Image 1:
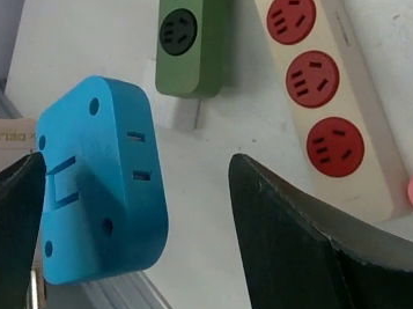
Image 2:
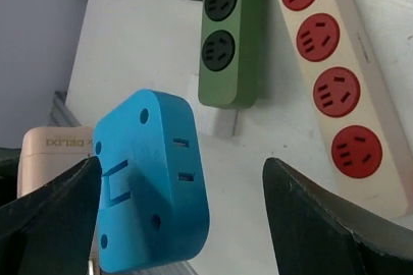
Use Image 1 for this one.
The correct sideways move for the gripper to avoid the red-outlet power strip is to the left.
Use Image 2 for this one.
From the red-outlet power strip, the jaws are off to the left as seen in the photo.
